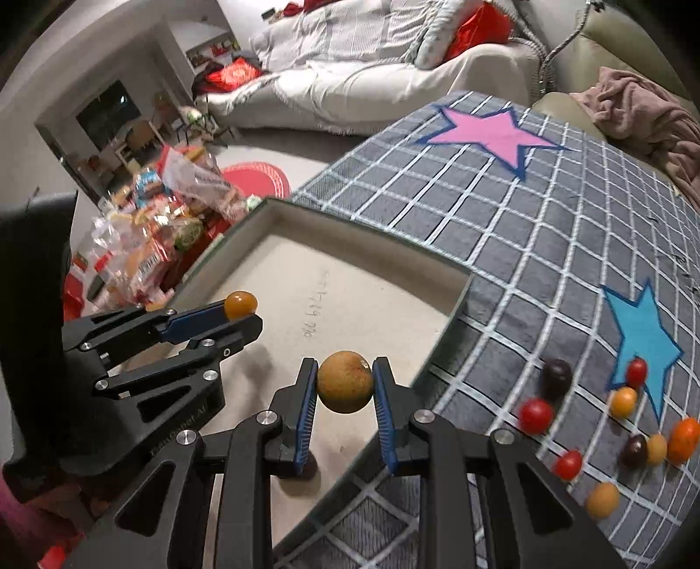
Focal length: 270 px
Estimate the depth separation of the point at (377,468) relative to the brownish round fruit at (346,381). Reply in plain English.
Behind the brownish round fruit at (346,381), at a greater camera distance, sits the point at (377,468), by 33 millimetres.

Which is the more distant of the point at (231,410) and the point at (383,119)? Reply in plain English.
Between the point at (231,410) and the point at (383,119), the greater distance from the camera belongs to the point at (383,119).

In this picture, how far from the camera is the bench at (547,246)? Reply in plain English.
Relative to the camera, the bench at (547,246) sits at a depth of 181 millimetres.

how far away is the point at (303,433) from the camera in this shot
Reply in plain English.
In this image, the depth of the point at (303,433) is roughly 76 millimetres.

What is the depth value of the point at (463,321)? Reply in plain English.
Along the camera's viewing axis, the point at (463,321) is 173 millimetres out.

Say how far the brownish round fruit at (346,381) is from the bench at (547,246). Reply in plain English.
Measured in 3D, the distance from the brownish round fruit at (346,381) to the bench at (547,246) is 206 millimetres.

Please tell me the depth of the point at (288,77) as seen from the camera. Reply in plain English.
The depth of the point at (288,77) is 1183 millimetres.

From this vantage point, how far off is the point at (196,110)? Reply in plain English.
The camera's distance to the point at (196,110) comes out to 1717 millimetres.

